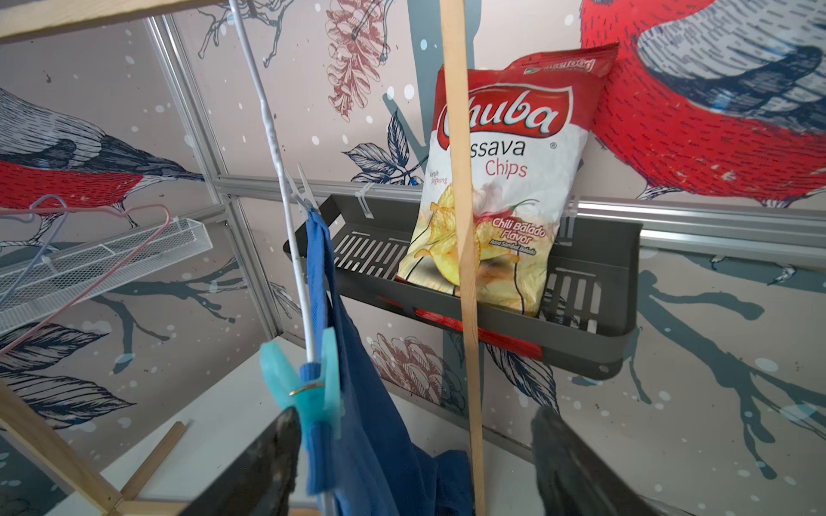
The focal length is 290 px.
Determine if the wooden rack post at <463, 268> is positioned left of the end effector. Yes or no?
no
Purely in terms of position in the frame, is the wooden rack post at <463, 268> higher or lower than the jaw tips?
The wooden rack post at <463, 268> is higher in the frame.
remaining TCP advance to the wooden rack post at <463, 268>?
Around 121 mm forward.
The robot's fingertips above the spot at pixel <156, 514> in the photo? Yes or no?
Yes.
